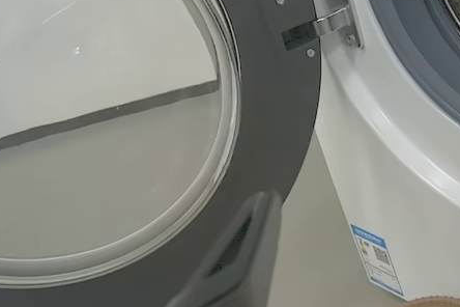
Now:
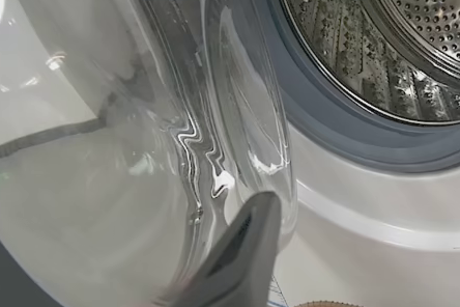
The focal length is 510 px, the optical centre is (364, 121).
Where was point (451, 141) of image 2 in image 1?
out of view
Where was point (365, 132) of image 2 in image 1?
out of view
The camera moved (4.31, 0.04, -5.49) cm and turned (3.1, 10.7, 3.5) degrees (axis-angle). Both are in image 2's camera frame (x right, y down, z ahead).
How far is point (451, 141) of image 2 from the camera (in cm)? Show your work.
Match in image 1: out of view, so can't triangulate
Estimated depth ~ 40.9 cm
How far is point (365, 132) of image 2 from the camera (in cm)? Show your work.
Match in image 1: out of view, so can't triangulate
Estimated depth ~ 48.9 cm
